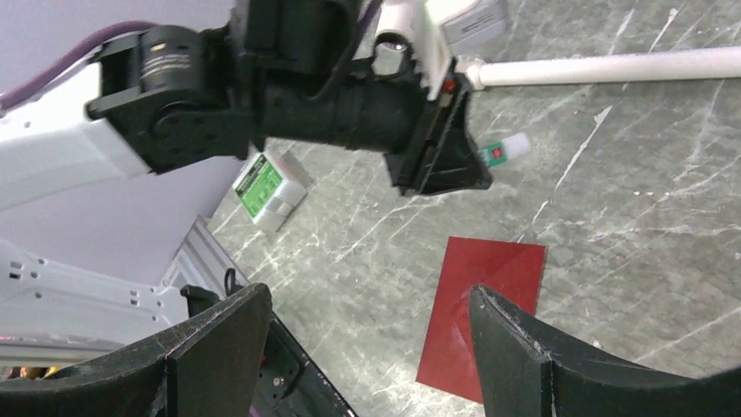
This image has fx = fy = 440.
- the green glue stick left/right of gripper: right
- the green glue stick depth along approach from the jaw tips: 22.3cm
